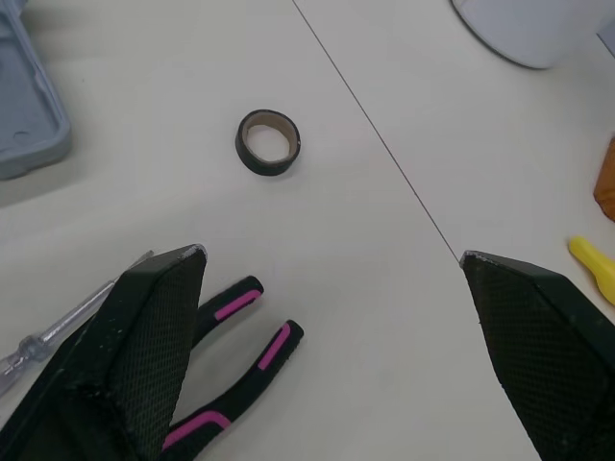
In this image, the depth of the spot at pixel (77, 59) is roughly 212mm.
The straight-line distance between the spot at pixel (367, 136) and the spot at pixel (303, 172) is 64mm.
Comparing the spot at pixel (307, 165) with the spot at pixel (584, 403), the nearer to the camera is the spot at pixel (584, 403).
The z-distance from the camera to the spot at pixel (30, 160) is 176mm.
